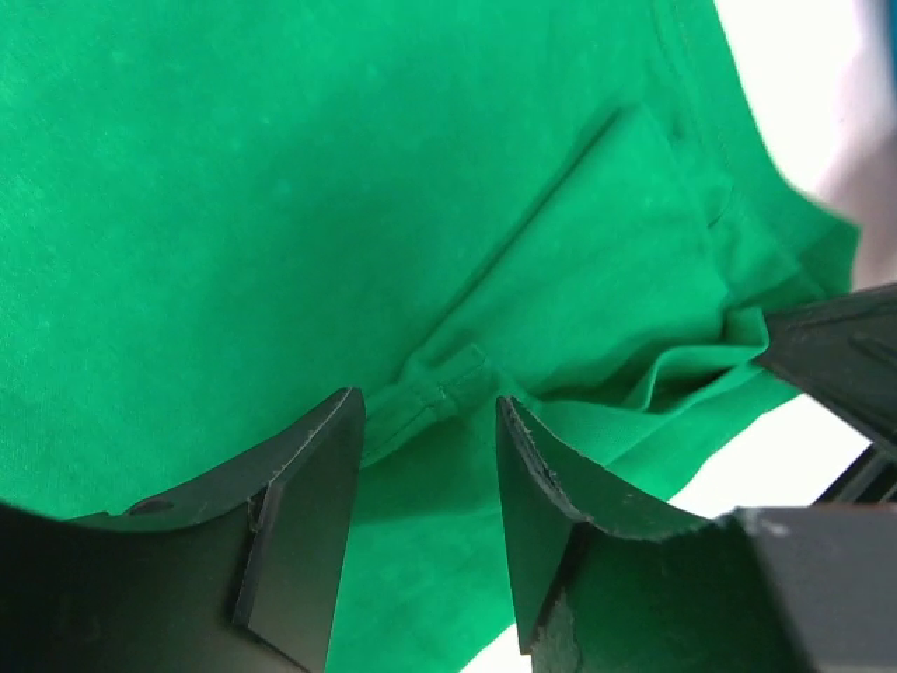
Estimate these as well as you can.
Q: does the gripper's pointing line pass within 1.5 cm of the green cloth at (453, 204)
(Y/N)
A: N.
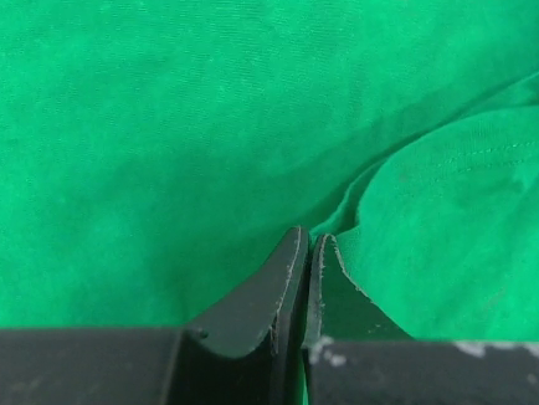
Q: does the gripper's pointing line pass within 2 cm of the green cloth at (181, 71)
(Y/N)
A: N.
